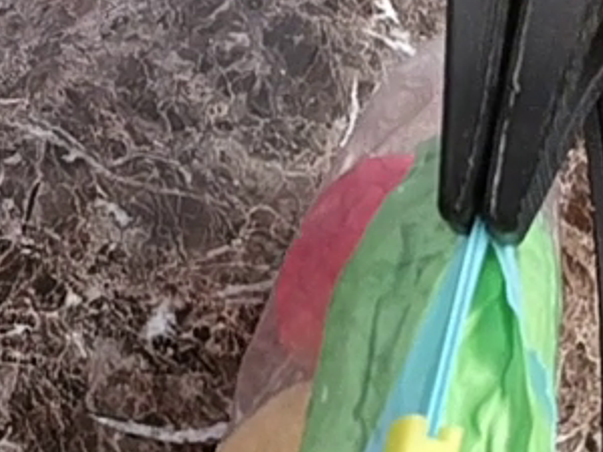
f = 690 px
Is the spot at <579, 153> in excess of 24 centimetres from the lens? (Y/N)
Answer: Y
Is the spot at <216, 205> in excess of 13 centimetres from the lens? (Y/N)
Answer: Y
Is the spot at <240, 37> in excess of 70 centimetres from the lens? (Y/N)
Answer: N
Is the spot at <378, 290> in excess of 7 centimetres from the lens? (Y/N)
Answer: Y
